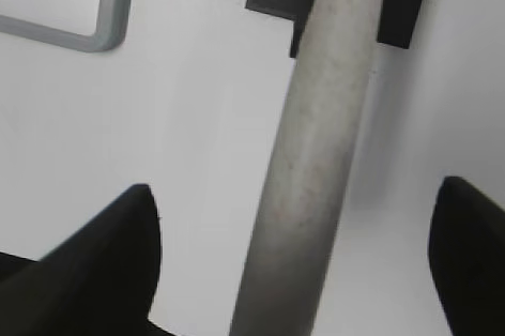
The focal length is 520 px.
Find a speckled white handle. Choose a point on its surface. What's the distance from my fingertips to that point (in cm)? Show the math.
Where the fingertips would meet: pixel (296, 224), depth ≈ 12.1 cm
Speckled white handle: pixel (321, 136), depth ≈ 10.9 cm
Forward = object depth - fingertip depth = 10.9 - 12.1 = -1.2 cm
Right of the fingertips ≈ 0.5 cm
Down from the fingertips ≈ -2.1 cm
Straight-line distance = √(forward² + right² + down²) = √((-1.2)² + 0.5² + (-2.1)²) = 2.5 cm
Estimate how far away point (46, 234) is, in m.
0.28
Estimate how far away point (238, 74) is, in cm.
25.5
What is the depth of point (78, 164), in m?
0.27
